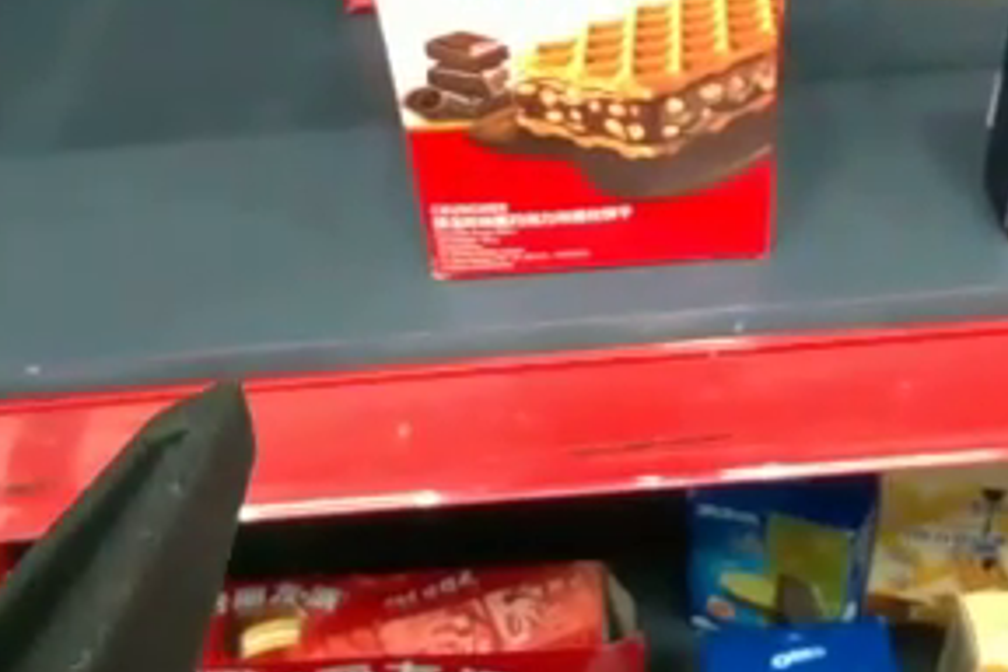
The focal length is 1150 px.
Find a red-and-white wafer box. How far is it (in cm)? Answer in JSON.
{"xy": [572, 29], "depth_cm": 25.4}
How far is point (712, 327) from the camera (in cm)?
29.0
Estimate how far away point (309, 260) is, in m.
0.313
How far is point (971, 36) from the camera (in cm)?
38.8
